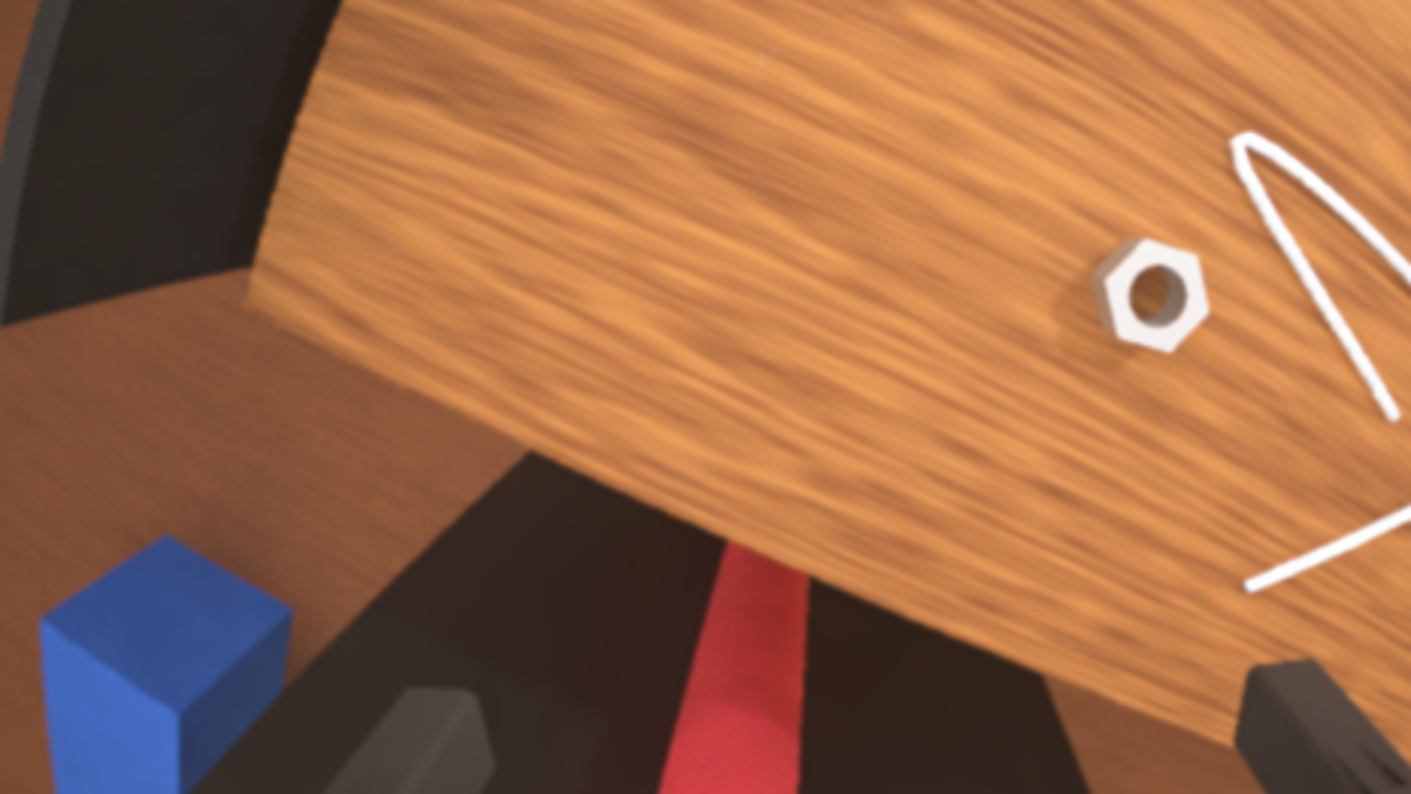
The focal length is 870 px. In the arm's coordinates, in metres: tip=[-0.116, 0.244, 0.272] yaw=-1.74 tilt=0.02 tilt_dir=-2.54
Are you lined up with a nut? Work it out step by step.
Nut: at (1170, 313)
Spot straight below the gripper: (840, 351)
Gap right in the image ≈ 0.130 m
Gap up in the image ≈ 0.014 m
Image right, in the arm's axes = (cos(yaw), sin(yaw)) = (cos(-1.74), sin(-1.74)) = (-0.168, -0.986)
Image up, in the arm's axes = (-sin(yaw), cos(yaw)) = (0.986, -0.168)
Move = gap right × image right + gap up × image up = 0.130 × (-0.168, -0.986) + 0.014 × (0.986, -0.168) = (-0.008, -0.131) m
New position = tip + move = (-0.116, 0.244) + (-0.008, -0.131) = (-0.124, 0.113) m
Length of the move = √((-0.008)² + (-0.131)²) = 0.131 m
Lined up (within 0.02 m)? 0.131 ≥ 0.02, so no
